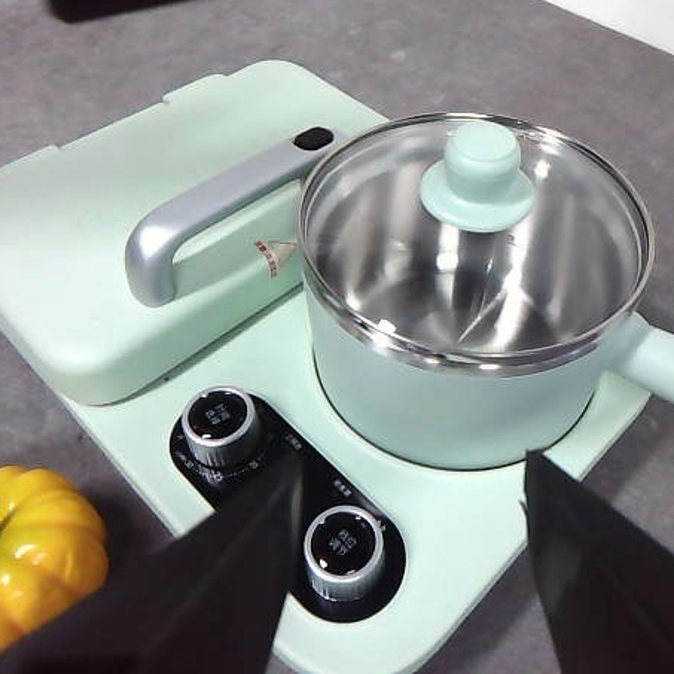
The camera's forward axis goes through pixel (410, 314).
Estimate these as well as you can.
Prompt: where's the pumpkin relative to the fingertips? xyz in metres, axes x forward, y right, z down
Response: 0.172, -0.174, 0.071

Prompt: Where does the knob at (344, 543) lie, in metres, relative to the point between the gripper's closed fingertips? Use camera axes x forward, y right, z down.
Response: 0.156, -0.029, 0.066

